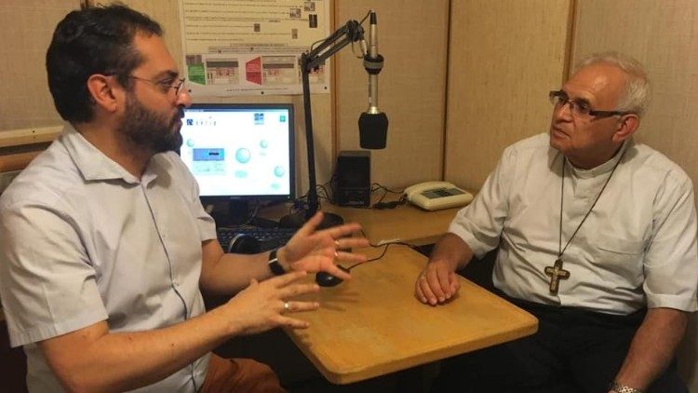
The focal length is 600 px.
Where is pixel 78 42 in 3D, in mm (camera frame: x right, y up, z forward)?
(-564, 321, 1247)

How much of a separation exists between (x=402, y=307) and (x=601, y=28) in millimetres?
1148

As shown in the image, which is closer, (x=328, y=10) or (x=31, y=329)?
(x=31, y=329)

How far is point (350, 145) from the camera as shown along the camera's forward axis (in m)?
2.53

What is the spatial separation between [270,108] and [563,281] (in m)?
1.17

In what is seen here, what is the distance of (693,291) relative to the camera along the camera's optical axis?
165 cm

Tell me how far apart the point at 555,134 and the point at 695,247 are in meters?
0.50

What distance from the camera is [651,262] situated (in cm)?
170

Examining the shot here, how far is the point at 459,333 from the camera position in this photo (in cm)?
136

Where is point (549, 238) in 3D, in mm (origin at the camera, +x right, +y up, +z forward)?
(623, -131, 1857)

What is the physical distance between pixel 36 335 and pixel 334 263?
0.67 m

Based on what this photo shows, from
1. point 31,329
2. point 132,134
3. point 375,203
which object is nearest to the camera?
point 31,329

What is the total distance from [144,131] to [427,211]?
1.30 metres

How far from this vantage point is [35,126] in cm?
202

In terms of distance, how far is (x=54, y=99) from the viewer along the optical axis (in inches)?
51.6

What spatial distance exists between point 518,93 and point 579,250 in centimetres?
71

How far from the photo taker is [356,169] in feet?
7.89

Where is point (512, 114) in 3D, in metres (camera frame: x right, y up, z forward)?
(0.63, 0.32, 2.30)

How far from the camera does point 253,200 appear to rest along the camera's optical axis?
2.27 m

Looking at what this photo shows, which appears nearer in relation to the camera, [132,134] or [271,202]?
[132,134]

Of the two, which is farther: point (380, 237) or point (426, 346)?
point (380, 237)

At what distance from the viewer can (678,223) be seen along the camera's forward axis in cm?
168

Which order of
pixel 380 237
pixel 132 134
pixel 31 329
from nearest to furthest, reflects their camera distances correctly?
pixel 31 329 → pixel 132 134 → pixel 380 237
